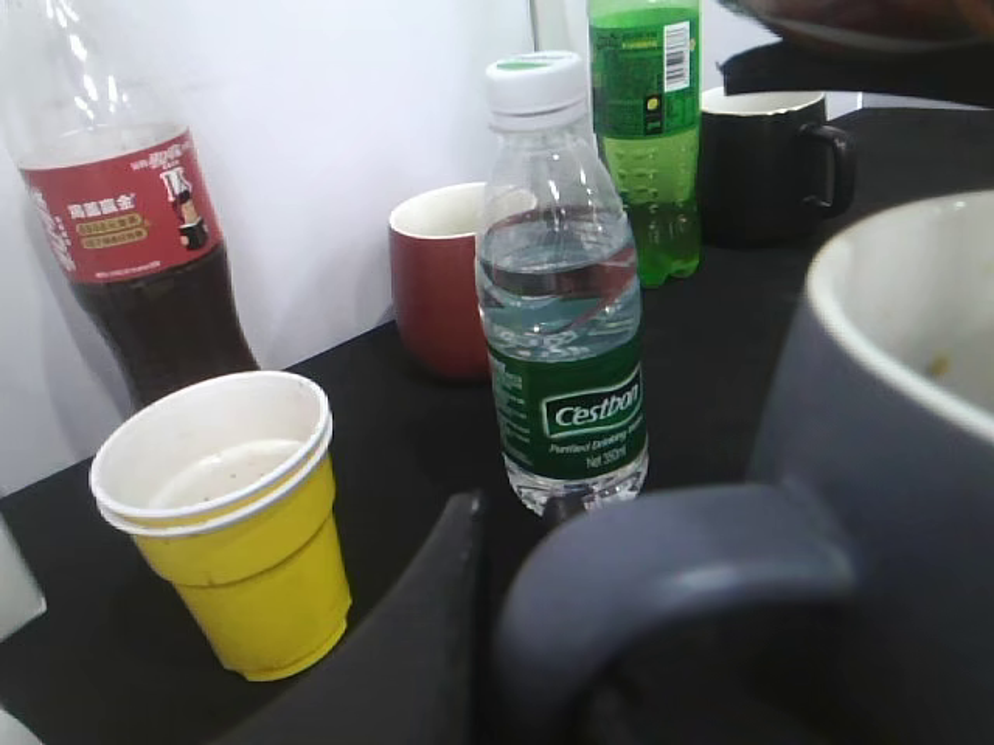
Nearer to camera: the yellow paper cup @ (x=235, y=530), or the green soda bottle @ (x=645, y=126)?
the yellow paper cup
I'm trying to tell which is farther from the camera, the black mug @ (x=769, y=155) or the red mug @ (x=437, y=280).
the black mug
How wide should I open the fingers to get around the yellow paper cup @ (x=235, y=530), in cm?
~5.9 centimeters
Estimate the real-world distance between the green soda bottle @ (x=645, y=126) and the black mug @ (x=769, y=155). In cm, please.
~9.6 centimeters
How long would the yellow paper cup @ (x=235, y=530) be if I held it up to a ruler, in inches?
~3.8 inches
